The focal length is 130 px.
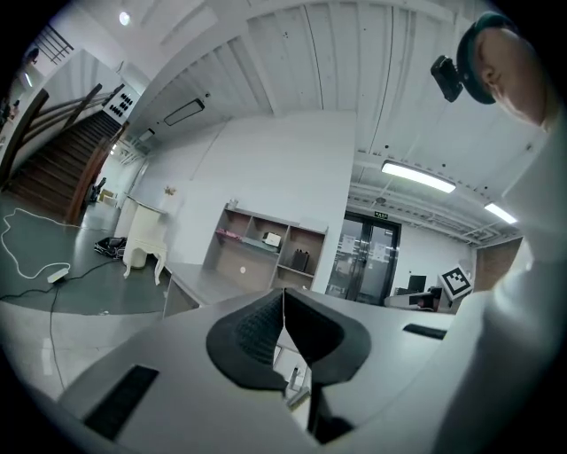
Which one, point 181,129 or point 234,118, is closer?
point 234,118

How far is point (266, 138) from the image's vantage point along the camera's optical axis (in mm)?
1444

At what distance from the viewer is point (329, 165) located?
43.73 inches

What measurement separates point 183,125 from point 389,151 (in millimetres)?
3969

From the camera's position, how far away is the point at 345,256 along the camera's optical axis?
326.5cm

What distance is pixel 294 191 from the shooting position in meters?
1.125

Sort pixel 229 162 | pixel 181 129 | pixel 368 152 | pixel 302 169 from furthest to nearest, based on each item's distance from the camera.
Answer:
pixel 181 129 → pixel 368 152 → pixel 229 162 → pixel 302 169

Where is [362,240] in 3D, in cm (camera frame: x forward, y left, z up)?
(325.5, -215.3, -42.3)

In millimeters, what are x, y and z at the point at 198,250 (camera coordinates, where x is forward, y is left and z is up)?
(1244, 873, -265)

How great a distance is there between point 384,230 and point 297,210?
3420mm

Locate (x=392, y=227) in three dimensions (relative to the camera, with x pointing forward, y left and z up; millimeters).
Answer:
(3114, -3050, -69)

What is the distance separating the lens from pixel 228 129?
178.0 centimetres

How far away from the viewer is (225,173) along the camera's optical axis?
4.753 ft

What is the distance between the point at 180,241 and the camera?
1.364 meters

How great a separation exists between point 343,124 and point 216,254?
1898 millimetres

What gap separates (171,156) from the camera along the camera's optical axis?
2.224 m

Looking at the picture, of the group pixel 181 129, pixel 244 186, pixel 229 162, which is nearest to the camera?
pixel 244 186

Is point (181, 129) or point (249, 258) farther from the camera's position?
point (181, 129)

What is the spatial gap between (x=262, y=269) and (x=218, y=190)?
100.5 cm

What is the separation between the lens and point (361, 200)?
10.411 feet

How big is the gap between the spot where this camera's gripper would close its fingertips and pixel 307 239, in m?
0.890

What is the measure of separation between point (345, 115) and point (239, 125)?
1495 mm

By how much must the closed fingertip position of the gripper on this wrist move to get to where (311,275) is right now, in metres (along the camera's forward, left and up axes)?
(0.705, -0.178, -0.269)

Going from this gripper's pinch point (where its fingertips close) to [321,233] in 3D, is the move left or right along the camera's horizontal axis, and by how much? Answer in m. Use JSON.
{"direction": "right", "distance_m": 0.244}

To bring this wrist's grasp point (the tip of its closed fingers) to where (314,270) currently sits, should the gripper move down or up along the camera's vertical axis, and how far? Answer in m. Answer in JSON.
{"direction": "down", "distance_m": 0.271}

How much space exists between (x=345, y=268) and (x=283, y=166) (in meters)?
3.038
